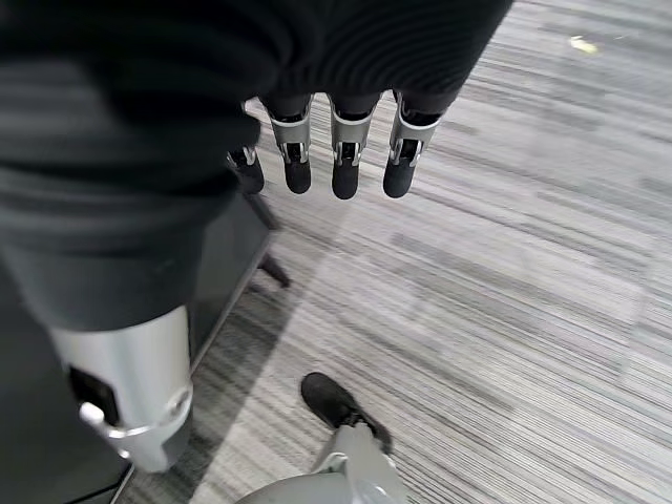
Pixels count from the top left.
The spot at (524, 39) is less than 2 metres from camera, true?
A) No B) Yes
B

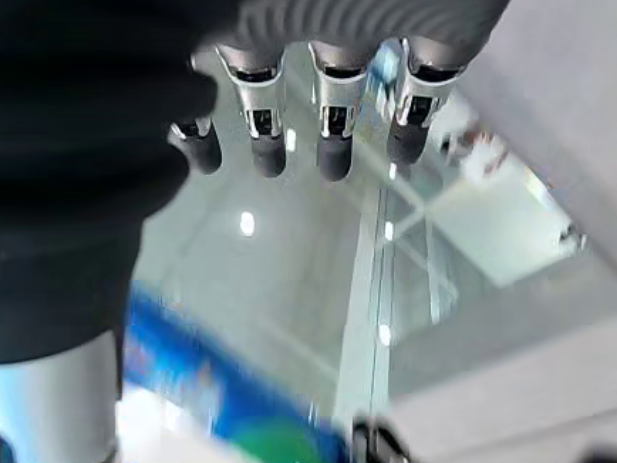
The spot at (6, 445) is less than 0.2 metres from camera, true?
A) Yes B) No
A

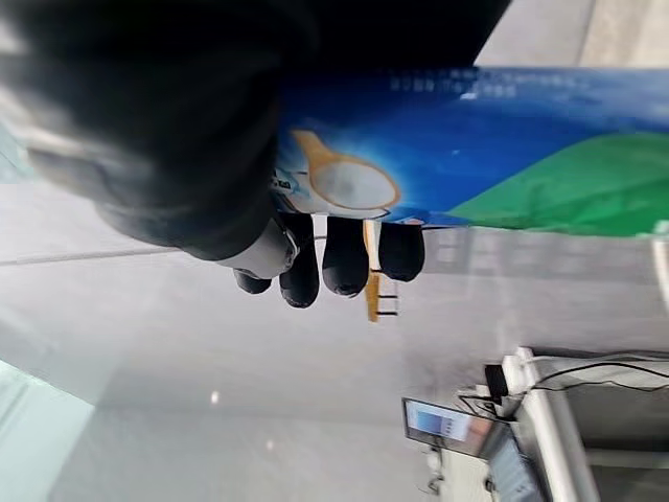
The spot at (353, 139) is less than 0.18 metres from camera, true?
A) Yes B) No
A

